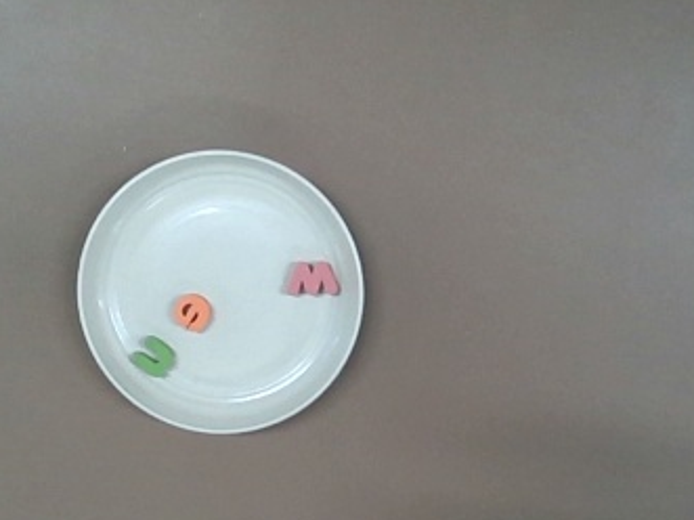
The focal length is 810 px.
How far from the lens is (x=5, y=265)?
57.8 cm

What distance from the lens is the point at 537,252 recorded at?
59.2cm

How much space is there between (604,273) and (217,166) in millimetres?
287

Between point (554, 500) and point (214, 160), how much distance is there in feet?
1.160

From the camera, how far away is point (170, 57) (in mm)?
570

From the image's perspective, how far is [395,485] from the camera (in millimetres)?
602

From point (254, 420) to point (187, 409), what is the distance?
0.163 ft

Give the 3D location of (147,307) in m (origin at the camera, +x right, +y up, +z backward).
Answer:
(-0.144, -0.034, -0.577)

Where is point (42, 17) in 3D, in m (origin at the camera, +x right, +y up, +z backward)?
(-0.212, 0.168, -0.565)

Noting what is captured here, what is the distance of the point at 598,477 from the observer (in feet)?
1.991

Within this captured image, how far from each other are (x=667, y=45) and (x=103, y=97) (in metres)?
0.394

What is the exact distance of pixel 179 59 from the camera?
0.571m

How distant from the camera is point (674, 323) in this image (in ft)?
1.968

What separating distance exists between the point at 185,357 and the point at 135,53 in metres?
0.217

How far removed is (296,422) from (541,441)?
183 millimetres

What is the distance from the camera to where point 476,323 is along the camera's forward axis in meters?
0.594

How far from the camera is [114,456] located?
1.945 ft

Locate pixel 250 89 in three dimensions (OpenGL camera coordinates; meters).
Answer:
(-0.068, 0.119, -0.574)
